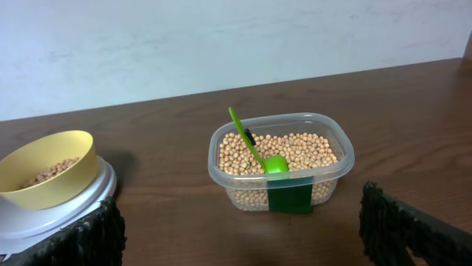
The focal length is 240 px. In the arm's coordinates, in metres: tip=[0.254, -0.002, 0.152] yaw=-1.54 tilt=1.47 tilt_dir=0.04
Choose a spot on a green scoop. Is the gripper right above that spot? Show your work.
Green scoop: pixel (275, 165)
Where the gripper would land: below the image
Offset right in the image: about 0.035 m
Offset up in the image: about 0.151 m
Image right, in the arm's axes = (cos(yaw), sin(yaw)) = (cos(-1.54), sin(-1.54)) = (0.031, -1.000)
Image up, in the arm's axes = (-sin(yaw), cos(yaw)) = (1.000, 0.031)
Move = offset right * image right + offset up * image up = 0.035 * (0.031, -1.000) + 0.151 * (1.000, 0.031) = (0.152, -0.030) m
New position = tip + move = (0.254, -0.002) + (0.152, -0.030) = (0.406, -0.032) m
Distance to move = sqrt(0.152^2 + (-0.030)^2) = 0.155 m
Lined up (within 0.02 m)? 0.155 >= 0.02, so no
